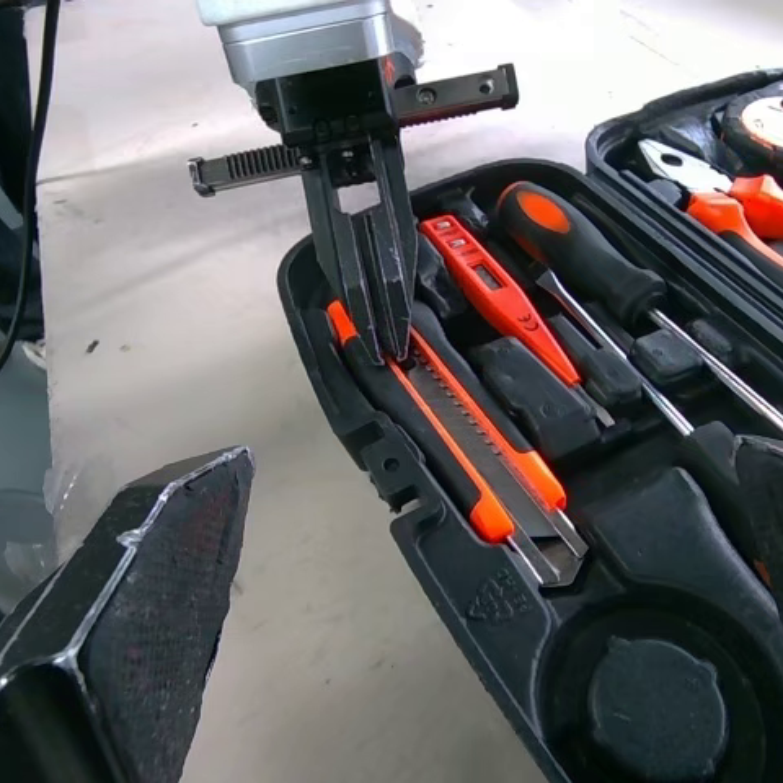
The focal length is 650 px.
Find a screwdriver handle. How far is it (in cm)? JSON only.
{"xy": [544, 224], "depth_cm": 23.4}
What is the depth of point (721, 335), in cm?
19.4
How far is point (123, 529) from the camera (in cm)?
6.8
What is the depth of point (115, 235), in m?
0.325
